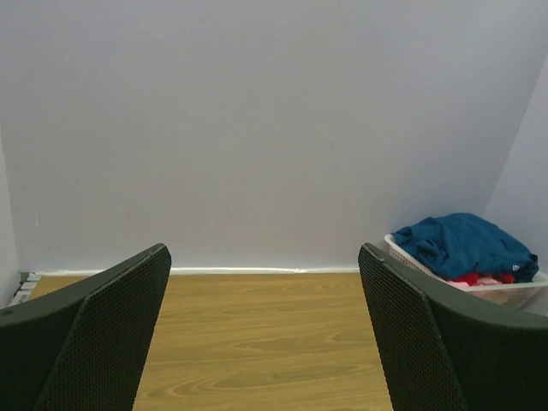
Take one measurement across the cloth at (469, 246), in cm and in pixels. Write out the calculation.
Physical size ≈ 30.0 cm
Edge pixels: (398, 245), (526, 248)
Size in pixels = √((526 − 398)² + (248 − 245)²) = 128 px
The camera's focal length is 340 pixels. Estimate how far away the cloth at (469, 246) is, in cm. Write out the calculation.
Depth = focal length × physical size ÷ size in pixels = 340 × 30.0 ÷ 128 = 79.7 cm
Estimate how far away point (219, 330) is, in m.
0.615
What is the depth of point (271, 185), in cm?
77.7
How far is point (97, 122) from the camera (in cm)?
63.2
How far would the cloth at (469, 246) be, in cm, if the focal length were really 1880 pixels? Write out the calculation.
Depth = focal length × physical size ÷ size in pixels = 1880 × 30.0 ÷ 128 = 440.6 cm
